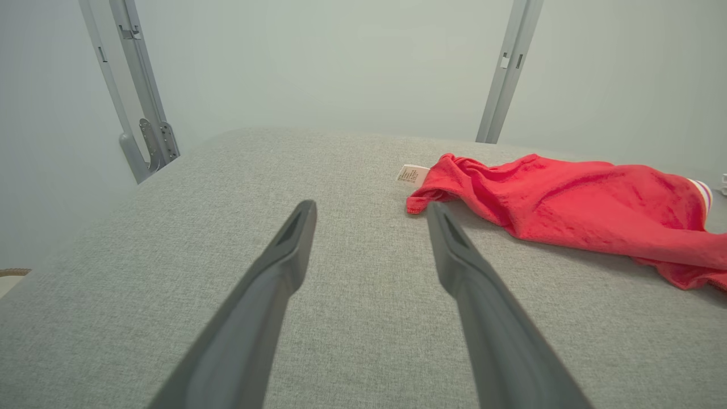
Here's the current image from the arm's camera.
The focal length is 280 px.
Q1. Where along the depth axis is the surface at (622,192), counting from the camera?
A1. 30.0 cm.

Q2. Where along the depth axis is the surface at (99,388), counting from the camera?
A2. 16.8 cm.

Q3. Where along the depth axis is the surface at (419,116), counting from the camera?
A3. 80.1 cm.

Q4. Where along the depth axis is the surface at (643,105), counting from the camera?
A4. 74.4 cm.

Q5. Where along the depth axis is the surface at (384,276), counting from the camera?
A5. 24.0 cm.

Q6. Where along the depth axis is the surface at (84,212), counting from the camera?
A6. 64.6 cm.

